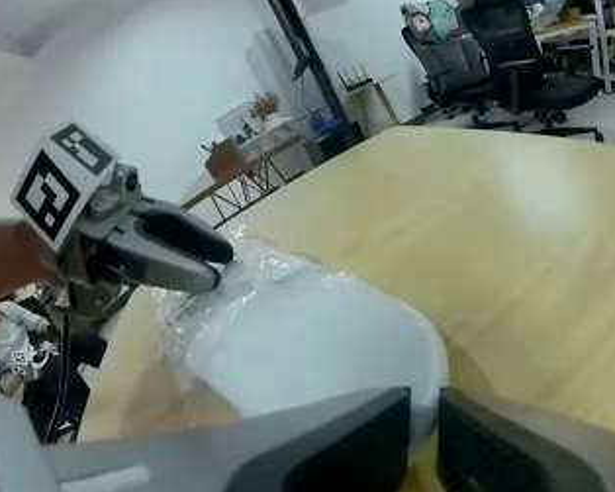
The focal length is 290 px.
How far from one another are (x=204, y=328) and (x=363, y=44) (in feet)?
11.34

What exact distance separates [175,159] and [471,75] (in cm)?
285.7

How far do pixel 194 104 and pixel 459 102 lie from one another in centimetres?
249.4

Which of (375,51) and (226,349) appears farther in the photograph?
(375,51)

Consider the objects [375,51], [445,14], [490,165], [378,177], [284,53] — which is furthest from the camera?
[375,51]

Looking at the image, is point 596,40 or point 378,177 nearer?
point 378,177

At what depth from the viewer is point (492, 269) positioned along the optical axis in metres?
0.16

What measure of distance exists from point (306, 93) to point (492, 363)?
253.9cm

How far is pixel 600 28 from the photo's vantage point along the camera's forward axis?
4.336 ft

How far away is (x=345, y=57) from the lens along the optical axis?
9.247ft

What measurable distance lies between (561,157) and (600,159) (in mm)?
39

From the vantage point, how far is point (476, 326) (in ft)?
0.45

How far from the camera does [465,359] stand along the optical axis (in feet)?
0.41

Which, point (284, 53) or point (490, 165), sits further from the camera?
point (284, 53)

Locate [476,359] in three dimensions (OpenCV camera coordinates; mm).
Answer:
(78, 58, 122)

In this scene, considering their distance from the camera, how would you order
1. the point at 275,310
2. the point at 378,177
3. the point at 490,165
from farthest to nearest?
the point at 378,177
the point at 490,165
the point at 275,310

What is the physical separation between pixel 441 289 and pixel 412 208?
12.0cm

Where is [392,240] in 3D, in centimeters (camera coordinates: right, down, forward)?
(7.1, -0.5, 24.7)

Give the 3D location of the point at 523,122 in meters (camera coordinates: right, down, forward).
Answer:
(1.701, -1.065, 1.869)

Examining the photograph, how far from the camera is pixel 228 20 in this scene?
8.793 ft

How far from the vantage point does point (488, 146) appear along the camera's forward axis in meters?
0.29

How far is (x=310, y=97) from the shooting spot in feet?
7.59

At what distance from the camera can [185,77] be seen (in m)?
2.82
